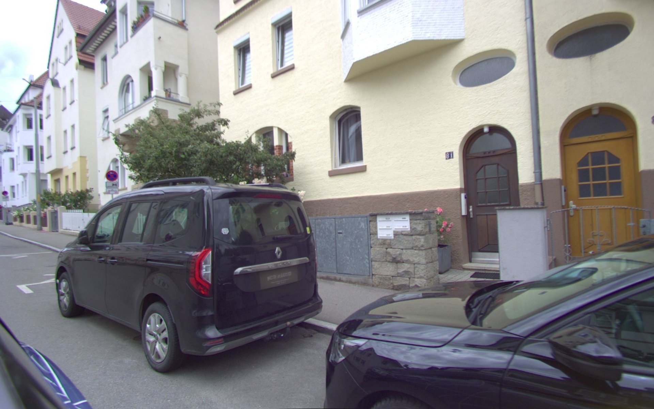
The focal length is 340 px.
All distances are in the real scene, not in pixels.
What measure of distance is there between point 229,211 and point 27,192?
43.0 meters

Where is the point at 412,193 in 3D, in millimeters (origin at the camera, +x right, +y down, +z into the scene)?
(2020, -223, 7573)

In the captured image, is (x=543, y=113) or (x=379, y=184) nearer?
(x=543, y=113)

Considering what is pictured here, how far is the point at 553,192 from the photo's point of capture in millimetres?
5811

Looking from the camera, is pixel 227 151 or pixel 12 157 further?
pixel 12 157

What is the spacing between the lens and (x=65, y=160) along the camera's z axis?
26.2 metres

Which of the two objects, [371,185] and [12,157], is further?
[12,157]

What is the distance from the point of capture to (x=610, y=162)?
5.62m

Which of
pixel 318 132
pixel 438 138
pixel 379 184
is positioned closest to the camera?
pixel 438 138

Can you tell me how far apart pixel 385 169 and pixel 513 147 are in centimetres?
268

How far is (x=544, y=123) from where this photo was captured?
19.5 feet

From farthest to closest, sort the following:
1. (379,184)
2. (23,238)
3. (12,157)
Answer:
1. (12,157)
2. (23,238)
3. (379,184)

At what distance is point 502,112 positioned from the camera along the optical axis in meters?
6.45

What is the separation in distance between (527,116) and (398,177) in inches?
108

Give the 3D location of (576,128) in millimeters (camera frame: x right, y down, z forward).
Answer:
(4420, -1265, 5891)

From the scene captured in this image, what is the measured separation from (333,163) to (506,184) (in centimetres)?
417

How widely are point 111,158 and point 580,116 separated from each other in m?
21.8

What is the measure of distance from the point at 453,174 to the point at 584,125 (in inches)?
88.9

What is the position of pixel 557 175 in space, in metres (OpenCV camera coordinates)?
(4.03, -0.47, 5.82)

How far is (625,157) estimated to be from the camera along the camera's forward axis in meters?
5.49

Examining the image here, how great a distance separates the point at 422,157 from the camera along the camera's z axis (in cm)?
744

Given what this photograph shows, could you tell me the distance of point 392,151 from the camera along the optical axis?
793 cm

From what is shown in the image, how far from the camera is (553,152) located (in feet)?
19.2
